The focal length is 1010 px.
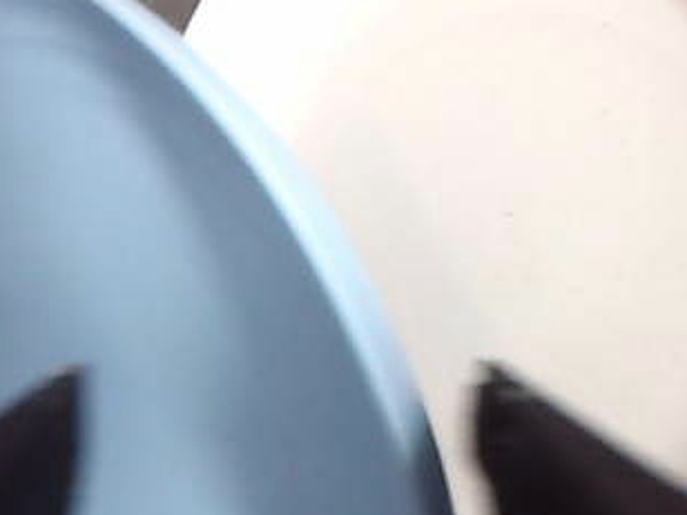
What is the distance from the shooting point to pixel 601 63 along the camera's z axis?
22.6cm

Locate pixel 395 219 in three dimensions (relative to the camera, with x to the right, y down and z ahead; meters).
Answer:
(0.013, -0.010, 0.257)

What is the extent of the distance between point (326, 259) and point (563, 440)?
0.121 feet

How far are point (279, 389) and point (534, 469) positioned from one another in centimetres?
4.6

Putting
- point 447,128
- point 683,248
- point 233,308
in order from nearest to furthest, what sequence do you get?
point 233,308, point 683,248, point 447,128

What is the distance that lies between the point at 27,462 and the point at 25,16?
0.082 m

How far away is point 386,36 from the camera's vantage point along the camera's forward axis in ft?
0.814

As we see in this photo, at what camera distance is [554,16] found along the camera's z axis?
0.750 ft

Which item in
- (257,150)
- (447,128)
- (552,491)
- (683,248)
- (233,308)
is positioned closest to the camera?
(552,491)

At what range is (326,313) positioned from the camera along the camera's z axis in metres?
0.133

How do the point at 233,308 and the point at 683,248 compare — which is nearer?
the point at 233,308

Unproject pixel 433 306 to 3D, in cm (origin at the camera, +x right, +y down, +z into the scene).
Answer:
(2.2, 1.2, 25.5)

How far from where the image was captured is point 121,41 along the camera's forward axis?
14.5cm

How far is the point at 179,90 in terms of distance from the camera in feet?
0.445

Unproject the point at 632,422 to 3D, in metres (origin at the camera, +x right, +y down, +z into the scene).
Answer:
(0.064, 0.037, 0.234)

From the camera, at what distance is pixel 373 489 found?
0.134 metres

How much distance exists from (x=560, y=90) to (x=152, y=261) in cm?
11.4

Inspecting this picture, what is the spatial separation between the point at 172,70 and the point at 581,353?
0.458ft

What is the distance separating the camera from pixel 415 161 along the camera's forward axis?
25.2cm

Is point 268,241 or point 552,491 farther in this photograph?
point 268,241

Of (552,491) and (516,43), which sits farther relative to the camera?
(516,43)

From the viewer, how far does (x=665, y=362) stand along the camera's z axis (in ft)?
0.751

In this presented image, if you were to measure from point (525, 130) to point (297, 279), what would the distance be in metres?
0.118
